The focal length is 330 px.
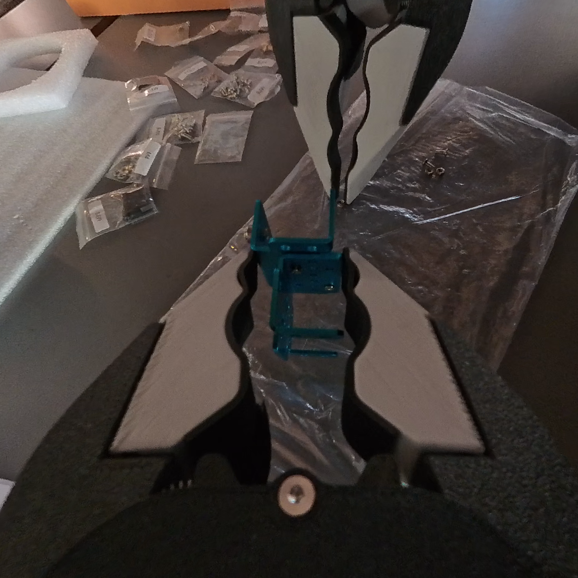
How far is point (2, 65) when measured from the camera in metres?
0.36

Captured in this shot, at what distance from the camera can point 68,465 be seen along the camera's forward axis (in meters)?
0.06

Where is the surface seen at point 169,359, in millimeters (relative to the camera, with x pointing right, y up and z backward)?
(-29, -17, -82)

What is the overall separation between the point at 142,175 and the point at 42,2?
0.40 meters

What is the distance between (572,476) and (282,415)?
131 millimetres

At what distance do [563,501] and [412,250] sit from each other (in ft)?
0.54

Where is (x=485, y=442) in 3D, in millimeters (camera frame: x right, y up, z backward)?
(38, -29, -62)

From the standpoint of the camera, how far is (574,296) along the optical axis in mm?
176

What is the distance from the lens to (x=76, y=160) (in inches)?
11.06

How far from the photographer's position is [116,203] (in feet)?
0.83

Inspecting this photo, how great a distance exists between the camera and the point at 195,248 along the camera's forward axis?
0.753 feet

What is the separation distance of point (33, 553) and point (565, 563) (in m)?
0.08

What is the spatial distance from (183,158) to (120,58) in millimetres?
184

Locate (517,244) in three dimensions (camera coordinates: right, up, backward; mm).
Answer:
(140, 28, -194)

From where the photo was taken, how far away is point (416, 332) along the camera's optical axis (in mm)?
88

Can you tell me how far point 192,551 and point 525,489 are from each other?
0.05 metres

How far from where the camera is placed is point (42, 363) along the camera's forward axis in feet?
0.68

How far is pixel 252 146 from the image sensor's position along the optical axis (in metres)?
0.26
